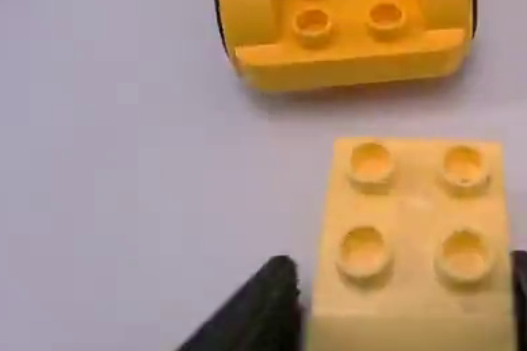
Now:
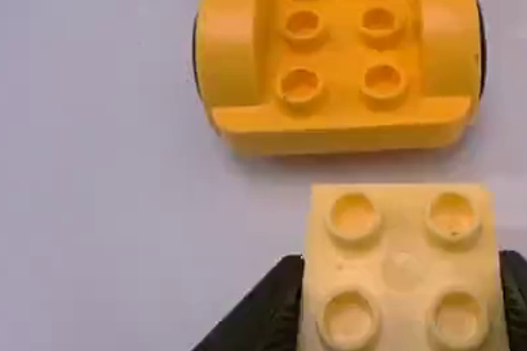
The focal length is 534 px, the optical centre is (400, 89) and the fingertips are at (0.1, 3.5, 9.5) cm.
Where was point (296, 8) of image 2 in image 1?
out of view
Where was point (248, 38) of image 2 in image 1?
out of view
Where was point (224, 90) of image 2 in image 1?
[245, 28]
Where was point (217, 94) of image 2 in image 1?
[239, 33]
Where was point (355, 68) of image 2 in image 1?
[361, 8]
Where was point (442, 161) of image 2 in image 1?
[442, 91]
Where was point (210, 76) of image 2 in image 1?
[233, 17]
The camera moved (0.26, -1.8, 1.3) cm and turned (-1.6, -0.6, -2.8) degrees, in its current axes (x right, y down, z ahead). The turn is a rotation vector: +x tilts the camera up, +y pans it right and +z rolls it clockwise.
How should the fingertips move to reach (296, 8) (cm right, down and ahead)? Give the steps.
Same point in image 1: out of view, so can't triangulate
Depth ≈ 11.6 cm
Right of the camera = (x − centre x) × depth / focal length = (296 − 400) × 11.6 / 534 = -2.3 cm
Down from the camera = (y − centre y) × depth / focal length = (8 − 89) × 11.6 / 534 = -1.8 cm
From the fingertips = (right, down, depth) − fingertips = (-2.3, -1.8, 11.6) − (0.1, 3.5, 9.5) = (-2.4, -5.3, 2.1) cm
Would closing now pinch that exact spot? no
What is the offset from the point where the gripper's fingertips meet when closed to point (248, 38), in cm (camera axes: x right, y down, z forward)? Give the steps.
Same point in image 1: out of view, so can't triangulate
Depth ≈ 10.2 cm
Right of the camera = (x − centre x) × depth / focal length = (248 − 400) × 10.2 / 534 = -2.9 cm
Down from the camera = (y − centre y) × depth / focal length = (38 − 89) × 10.2 / 534 = -1.0 cm
From the fingertips = (right, down, depth) − fingertips = (-2.9, -1.0, 10.2) − (0.1, 3.5, 9.5) = (-3.0, -4.5, 0.7) cm
Would closing now pinch that exact spot? no
